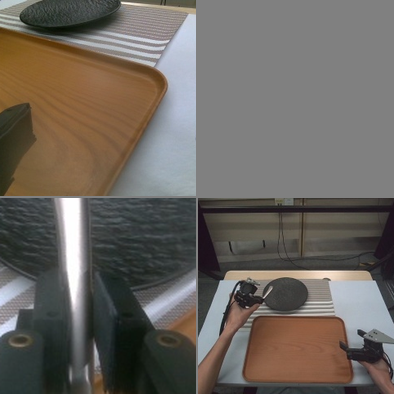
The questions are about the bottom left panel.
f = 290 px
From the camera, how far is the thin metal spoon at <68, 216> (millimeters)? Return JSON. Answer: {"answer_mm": 94}
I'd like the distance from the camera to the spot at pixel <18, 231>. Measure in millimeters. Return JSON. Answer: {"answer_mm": 194}
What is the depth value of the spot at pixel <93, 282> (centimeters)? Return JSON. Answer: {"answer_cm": 9.4}
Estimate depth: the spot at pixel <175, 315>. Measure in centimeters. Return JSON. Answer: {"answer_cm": 20.1}
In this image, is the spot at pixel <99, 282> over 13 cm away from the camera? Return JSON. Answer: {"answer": false}
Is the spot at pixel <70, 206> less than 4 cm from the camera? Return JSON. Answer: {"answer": false}
